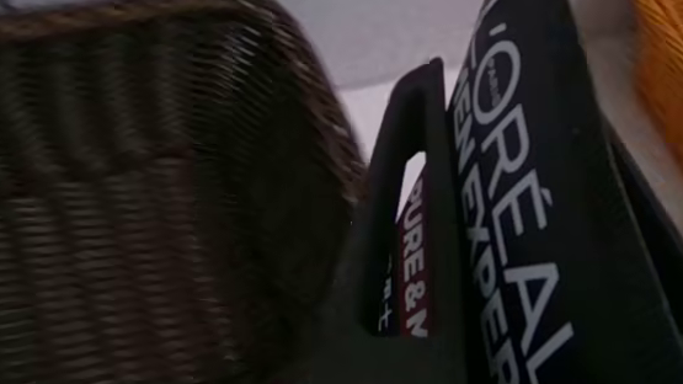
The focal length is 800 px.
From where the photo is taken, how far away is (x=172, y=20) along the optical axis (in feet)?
1.196

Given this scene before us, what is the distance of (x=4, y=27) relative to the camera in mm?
345

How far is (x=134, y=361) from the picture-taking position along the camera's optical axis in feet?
1.233

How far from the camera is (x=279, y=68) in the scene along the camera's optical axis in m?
0.367

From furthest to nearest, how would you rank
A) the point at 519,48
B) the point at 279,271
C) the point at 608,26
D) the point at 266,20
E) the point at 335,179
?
the point at 608,26 > the point at 279,271 > the point at 266,20 > the point at 335,179 > the point at 519,48

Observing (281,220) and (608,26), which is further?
(608,26)

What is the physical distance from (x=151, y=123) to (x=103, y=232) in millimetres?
58

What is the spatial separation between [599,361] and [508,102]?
0.035 metres

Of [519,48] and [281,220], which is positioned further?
[281,220]

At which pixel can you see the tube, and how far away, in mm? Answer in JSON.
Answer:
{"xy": [534, 250], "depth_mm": 88}

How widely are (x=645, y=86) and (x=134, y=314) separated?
0.333 m

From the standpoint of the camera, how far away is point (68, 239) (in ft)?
1.319

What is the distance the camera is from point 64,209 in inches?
16.12

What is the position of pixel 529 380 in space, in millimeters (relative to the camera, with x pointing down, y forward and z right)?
(20, 86, 20)

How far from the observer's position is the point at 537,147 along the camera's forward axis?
0.090 meters

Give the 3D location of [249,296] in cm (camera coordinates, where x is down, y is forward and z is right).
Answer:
(4.9, 39.8, -4.3)

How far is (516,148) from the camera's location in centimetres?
9.4

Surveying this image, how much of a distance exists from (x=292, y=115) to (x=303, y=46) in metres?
0.032
